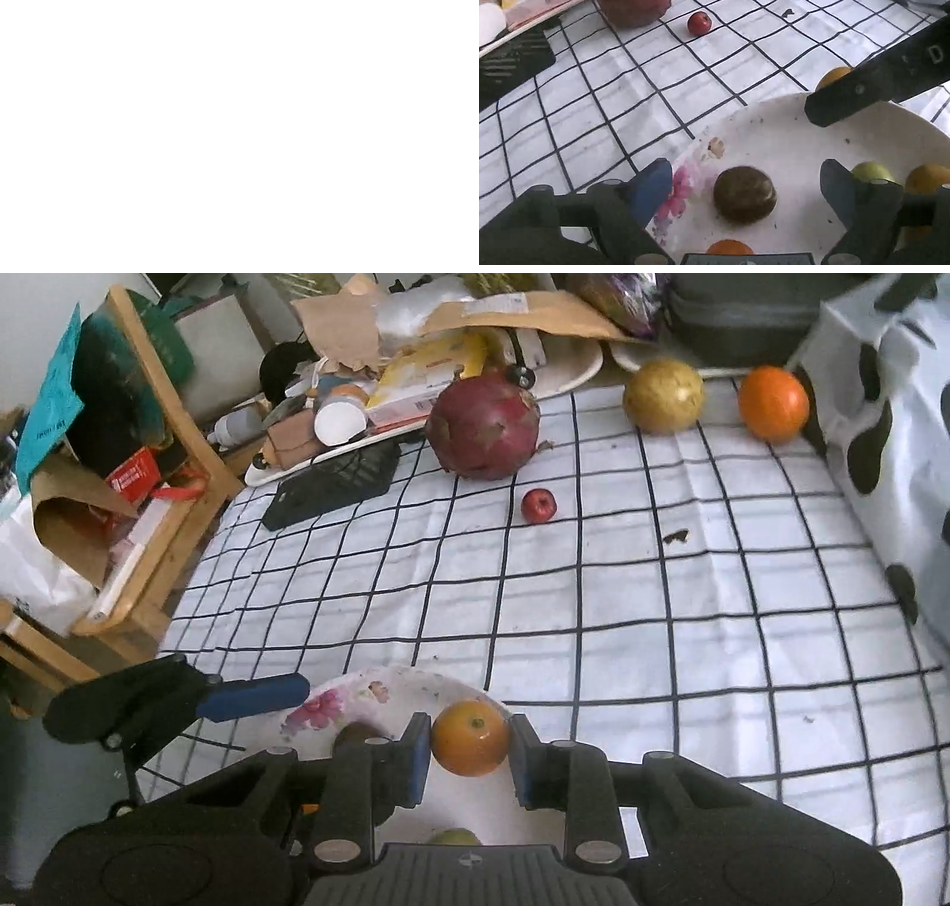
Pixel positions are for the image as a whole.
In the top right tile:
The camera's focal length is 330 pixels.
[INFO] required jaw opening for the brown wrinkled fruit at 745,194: 34 mm.
